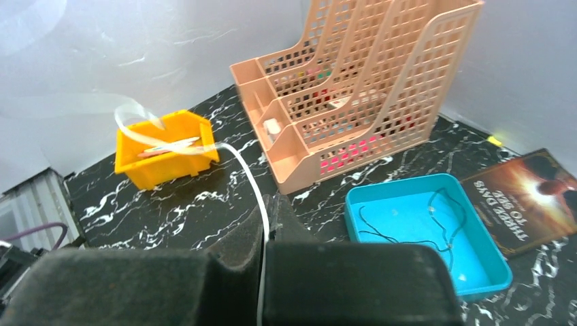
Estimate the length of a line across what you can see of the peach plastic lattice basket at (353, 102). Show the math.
Physical size: about 44.3 cm
Opposite edges: (249, 116), (470, 33)
Apparent size = sqrt((470 - 249)^2 + (116 - 33)^2) = 236 px
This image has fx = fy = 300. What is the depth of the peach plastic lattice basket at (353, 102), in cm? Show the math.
Depth = focal length * physical size / apparent size = 300 * 44.3 / 236 = 56.3 cm
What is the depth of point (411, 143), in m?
0.590
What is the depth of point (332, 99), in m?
0.646
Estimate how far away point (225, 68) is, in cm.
78.1
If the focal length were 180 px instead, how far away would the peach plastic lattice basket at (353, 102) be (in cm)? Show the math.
Depth = focal length * physical size / apparent size = 180 * 44.3 / 236 = 33.8 cm
